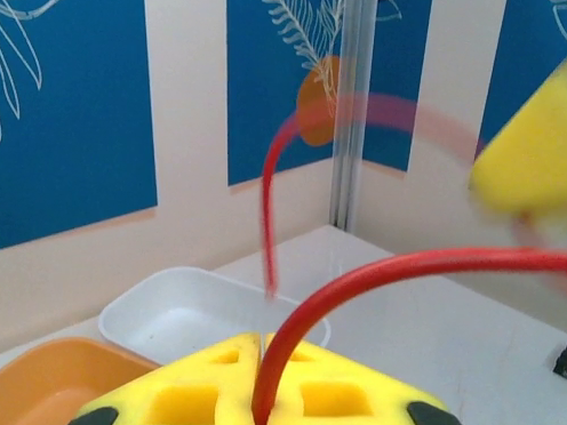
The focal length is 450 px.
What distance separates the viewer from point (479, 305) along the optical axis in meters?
0.662

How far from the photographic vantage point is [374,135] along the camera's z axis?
32.90 inches

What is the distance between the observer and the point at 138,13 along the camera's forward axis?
20.44 inches

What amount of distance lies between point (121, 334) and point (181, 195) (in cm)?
21.2

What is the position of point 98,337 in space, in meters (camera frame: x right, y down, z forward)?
(-0.233, 0.158, 0.559)

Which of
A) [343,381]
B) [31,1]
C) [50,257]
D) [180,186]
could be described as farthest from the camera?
[180,186]

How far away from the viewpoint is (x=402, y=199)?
2.710 ft

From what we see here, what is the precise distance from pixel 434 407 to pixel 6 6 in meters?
0.522

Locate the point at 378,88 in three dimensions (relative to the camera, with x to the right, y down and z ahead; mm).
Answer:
(169, -221, 802)

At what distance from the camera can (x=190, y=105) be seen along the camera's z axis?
612 millimetres

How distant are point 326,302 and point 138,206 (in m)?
0.578

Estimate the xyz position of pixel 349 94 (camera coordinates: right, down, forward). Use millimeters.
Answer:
(120, -217, 821)

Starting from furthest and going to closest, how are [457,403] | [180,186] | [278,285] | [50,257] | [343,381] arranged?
[278,285]
[180,186]
[50,257]
[457,403]
[343,381]

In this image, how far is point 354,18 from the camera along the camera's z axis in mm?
768

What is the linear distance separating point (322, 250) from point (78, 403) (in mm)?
457

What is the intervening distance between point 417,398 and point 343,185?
0.828 meters

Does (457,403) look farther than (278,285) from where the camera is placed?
No

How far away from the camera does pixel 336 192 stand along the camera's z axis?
2.947 ft

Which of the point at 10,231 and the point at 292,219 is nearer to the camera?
the point at 10,231

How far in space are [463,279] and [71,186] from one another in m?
0.629

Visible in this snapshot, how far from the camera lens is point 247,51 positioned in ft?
2.132

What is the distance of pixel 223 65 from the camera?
0.628 m
